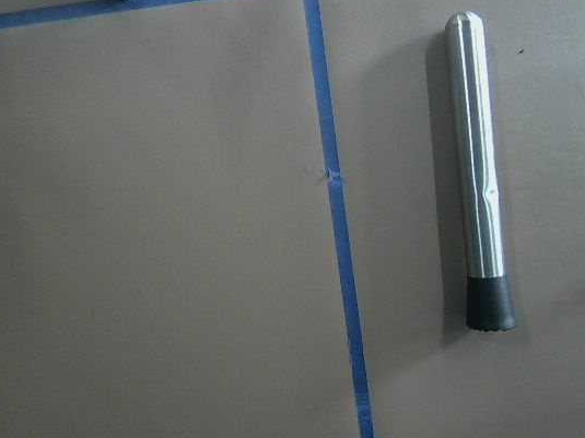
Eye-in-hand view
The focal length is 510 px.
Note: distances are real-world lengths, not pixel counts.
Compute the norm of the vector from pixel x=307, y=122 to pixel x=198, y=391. 20.4 centimetres.
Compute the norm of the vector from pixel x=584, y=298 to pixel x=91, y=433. 36.2 centimetres.
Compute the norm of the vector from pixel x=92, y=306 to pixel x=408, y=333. 22.2 centimetres.
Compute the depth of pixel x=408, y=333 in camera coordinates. 35.8 centimetres.
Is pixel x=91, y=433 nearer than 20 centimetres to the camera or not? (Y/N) N.
